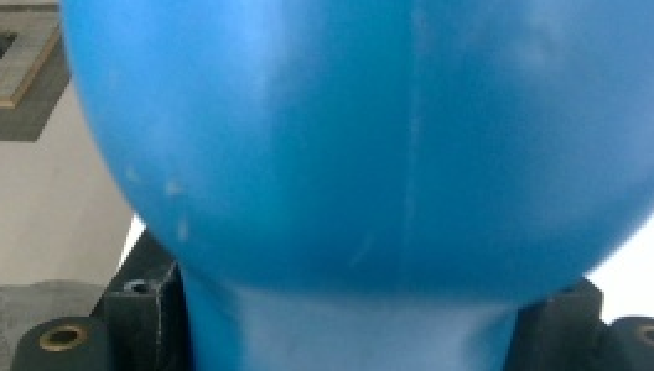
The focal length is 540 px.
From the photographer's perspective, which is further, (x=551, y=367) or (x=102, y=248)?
(x=102, y=248)

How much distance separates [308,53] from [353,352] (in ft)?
0.11

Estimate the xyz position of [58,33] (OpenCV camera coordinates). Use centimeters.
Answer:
(-80.9, -45.9, 156.9)

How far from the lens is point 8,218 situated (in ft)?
3.70

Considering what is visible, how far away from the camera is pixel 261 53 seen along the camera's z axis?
0.134 feet

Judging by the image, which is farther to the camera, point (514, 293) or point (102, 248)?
point (102, 248)

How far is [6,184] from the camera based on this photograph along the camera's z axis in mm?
1194

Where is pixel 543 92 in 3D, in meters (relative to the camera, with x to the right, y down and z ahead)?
(0.017, -0.007, 0.044)

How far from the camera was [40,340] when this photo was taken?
65 millimetres

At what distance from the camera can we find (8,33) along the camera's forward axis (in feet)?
5.16

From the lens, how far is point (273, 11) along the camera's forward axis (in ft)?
0.13

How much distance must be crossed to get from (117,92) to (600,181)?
0.04 m

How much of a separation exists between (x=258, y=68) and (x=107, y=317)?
0.05 meters

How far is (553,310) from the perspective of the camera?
7.7 cm

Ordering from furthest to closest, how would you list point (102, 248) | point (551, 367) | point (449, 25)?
point (102, 248) > point (551, 367) > point (449, 25)

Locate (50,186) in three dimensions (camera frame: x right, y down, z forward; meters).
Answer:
(-0.637, 0.002, 1.186)

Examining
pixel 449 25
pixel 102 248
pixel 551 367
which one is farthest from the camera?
pixel 102 248

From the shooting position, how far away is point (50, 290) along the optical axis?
1.294 feet

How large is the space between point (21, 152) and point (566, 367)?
1423 millimetres

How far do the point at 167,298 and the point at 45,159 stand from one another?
1.34 metres

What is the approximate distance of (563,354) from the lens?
0.253ft

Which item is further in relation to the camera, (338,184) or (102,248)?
(102,248)

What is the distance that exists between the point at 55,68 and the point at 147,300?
161.9 cm
